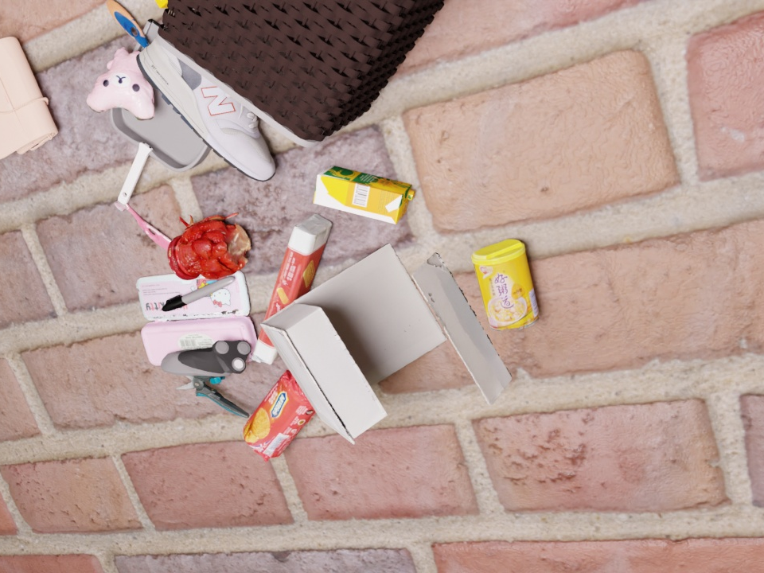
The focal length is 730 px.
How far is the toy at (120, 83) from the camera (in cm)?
102.1
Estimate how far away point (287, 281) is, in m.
1.034
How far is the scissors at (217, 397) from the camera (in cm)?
117.1
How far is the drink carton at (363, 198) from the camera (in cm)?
97.1
